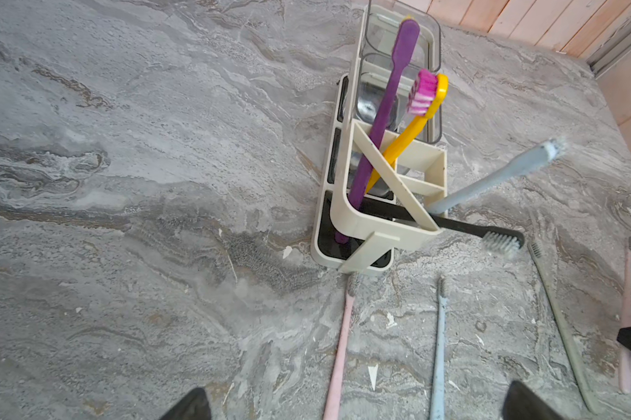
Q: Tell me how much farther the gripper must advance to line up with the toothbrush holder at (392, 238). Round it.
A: Still 5 inches.
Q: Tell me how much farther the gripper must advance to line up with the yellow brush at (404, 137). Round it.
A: Still 5 inches.
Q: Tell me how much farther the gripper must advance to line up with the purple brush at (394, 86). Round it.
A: Still 6 inches.
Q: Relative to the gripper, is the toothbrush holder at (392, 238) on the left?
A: No.
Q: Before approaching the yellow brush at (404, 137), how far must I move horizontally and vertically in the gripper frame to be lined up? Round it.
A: It's 1 inch to the right and 2 inches up.
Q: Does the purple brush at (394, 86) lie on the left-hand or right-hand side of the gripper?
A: Looks like right.
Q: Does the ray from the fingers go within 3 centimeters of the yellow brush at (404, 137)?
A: No.
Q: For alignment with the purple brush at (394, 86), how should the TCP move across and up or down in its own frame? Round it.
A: The sideways and vertical offset from the gripper's axis to the purple brush at (394, 86) is 1 inch right and 3 inches up.
